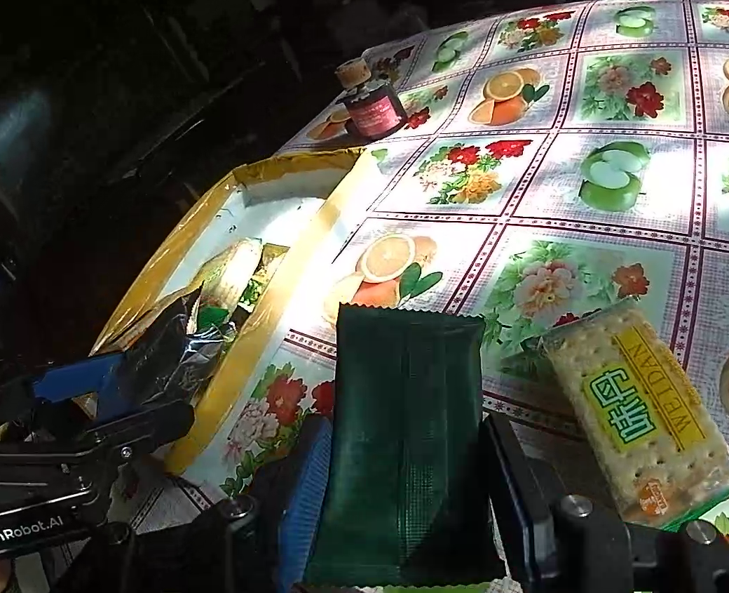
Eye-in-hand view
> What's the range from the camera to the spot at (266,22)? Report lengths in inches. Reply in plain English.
Estimated at 105 inches.
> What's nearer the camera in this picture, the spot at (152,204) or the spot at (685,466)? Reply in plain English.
The spot at (685,466), it seems.
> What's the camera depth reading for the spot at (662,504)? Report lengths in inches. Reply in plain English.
That's 4 inches.
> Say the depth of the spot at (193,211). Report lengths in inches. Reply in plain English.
Depth: 17 inches.
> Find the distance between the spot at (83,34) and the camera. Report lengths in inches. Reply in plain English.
That's 88 inches.
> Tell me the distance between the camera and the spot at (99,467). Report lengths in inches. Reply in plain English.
Approximately 5 inches.
